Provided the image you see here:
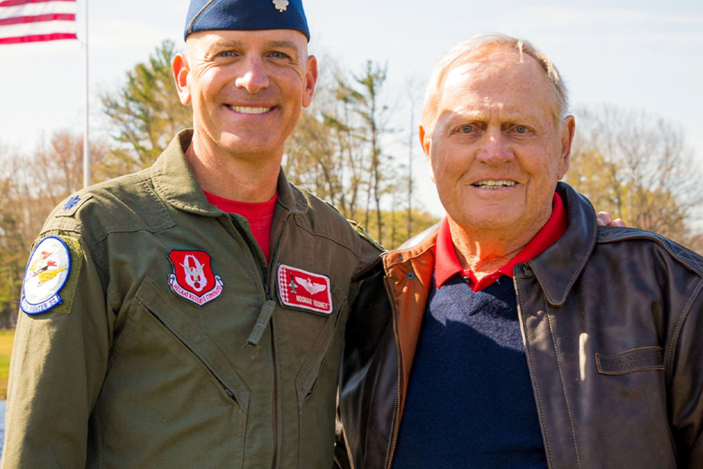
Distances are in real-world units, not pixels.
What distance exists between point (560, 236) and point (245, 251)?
111cm

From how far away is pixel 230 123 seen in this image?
2.68m

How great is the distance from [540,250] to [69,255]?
156 cm

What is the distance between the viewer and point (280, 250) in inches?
107

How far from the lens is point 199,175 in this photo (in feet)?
9.19

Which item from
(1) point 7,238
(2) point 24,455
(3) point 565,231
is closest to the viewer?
(2) point 24,455

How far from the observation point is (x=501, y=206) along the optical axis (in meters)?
2.56

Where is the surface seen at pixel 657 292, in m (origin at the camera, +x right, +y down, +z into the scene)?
(0.94, 0.18, 2.27)

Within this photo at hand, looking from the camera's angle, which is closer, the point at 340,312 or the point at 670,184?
the point at 340,312

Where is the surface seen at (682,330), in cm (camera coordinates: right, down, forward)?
(98, 29, 221)

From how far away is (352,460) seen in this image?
2914 mm

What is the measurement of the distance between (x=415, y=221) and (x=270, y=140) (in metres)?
36.5

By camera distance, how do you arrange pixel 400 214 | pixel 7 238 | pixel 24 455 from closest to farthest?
1. pixel 24 455
2. pixel 400 214
3. pixel 7 238

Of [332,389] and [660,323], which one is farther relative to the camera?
[332,389]

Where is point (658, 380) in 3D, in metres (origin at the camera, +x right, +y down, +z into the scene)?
(0.91, 0.43, 2.21)

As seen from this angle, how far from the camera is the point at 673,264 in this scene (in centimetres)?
230

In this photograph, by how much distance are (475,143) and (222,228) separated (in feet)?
3.08

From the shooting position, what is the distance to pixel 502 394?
7.76 feet

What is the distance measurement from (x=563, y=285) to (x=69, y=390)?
1.55 meters

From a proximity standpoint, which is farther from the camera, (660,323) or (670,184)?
(670,184)

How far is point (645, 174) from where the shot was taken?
4117 centimetres

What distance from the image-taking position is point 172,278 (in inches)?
94.7

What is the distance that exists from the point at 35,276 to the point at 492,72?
5.44 feet
